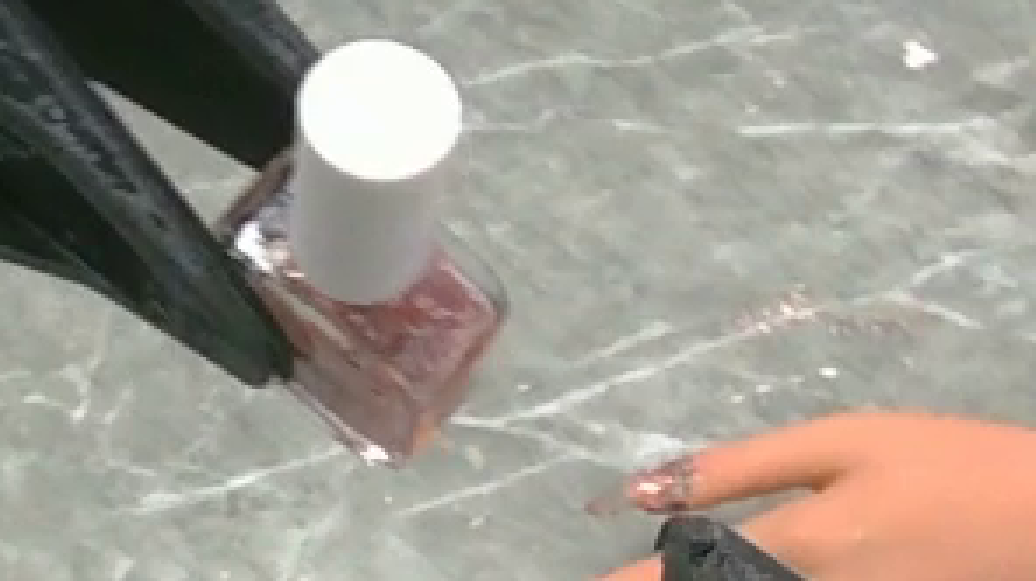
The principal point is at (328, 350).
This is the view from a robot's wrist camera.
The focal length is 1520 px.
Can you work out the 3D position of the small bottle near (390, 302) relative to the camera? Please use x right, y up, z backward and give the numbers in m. 0.007, 0.006, -0.178
